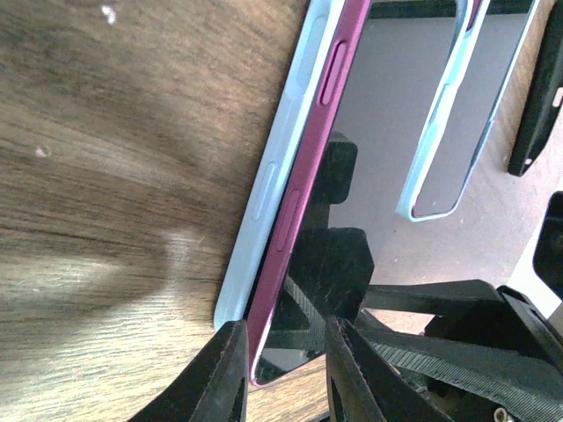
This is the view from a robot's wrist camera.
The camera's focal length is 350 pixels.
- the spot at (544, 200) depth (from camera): 23 inches.
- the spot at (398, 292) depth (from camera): 7 inches.
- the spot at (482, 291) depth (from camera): 7 inches.
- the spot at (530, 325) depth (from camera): 6 inches.
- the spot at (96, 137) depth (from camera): 3 inches.
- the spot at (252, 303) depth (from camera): 4 inches.
